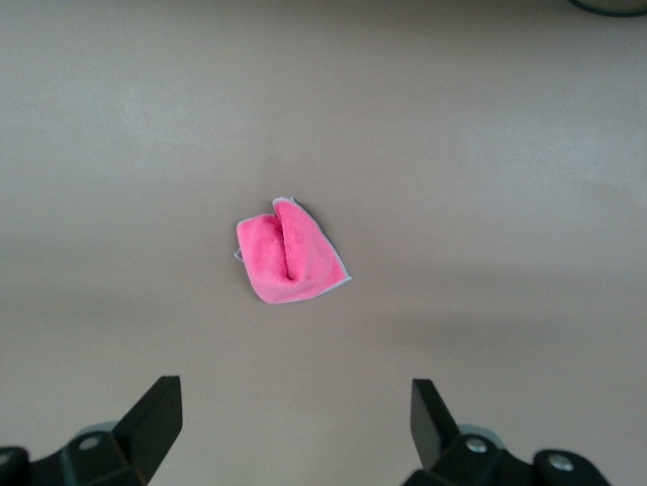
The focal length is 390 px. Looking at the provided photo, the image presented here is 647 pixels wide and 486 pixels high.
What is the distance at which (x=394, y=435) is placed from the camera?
2.093ft

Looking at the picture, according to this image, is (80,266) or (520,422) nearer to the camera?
(80,266)

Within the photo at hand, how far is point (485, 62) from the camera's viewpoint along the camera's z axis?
546 mm

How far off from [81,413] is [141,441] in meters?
0.643

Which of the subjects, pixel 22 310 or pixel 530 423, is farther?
pixel 530 423

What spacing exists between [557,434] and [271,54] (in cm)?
74.7

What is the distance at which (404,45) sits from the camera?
54.0 cm

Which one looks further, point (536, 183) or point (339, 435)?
point (339, 435)

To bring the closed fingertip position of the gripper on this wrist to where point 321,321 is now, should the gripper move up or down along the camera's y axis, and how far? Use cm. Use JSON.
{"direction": "down", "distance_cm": 5.9}

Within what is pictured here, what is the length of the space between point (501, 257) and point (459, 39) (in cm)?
31.9

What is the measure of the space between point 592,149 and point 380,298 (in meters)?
0.380

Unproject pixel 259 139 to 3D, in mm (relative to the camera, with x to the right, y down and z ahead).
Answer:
(-95, -150, 558)

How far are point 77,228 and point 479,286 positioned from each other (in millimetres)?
610

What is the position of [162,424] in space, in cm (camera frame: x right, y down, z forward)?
(-5.6, 6.1, 13.3)

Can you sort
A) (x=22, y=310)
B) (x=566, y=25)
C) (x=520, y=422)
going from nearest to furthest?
(x=566, y=25), (x=22, y=310), (x=520, y=422)

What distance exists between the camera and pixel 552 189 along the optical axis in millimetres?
577

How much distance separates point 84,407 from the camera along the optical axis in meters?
0.620

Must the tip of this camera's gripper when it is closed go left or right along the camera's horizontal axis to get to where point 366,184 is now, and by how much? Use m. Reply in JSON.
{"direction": "right", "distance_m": 0.070}

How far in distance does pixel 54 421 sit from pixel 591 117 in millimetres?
948

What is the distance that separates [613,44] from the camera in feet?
1.785

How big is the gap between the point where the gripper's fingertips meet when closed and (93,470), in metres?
0.083

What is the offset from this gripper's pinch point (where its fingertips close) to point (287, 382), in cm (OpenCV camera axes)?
(-5.0, 15.8, 45.6)

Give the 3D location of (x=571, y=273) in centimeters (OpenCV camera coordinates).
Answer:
(37.8, 4.5, 59.8)

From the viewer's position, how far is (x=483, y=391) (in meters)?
0.628

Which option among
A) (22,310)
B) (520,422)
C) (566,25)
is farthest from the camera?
(520,422)

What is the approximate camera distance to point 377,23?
535 millimetres

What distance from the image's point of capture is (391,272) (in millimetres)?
594
